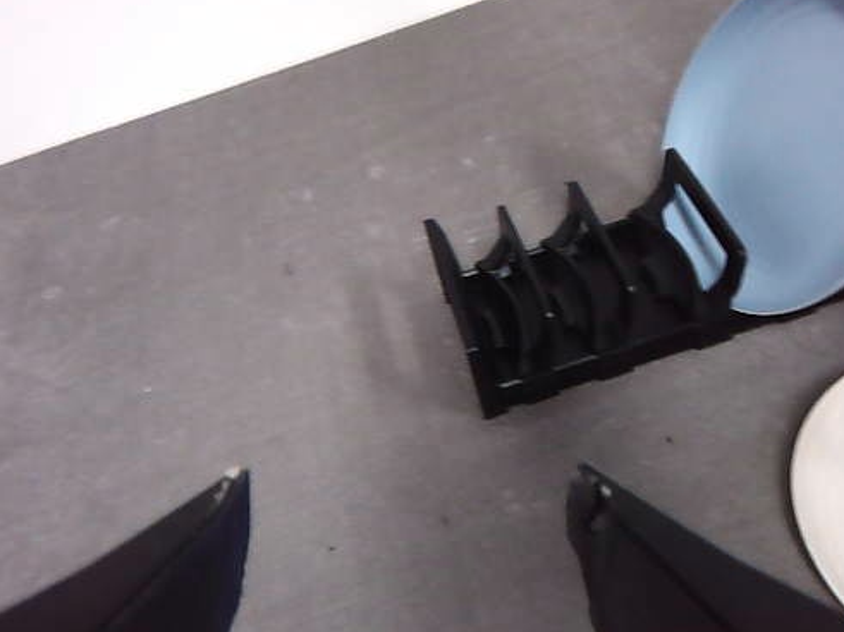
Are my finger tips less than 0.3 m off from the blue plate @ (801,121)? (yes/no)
no

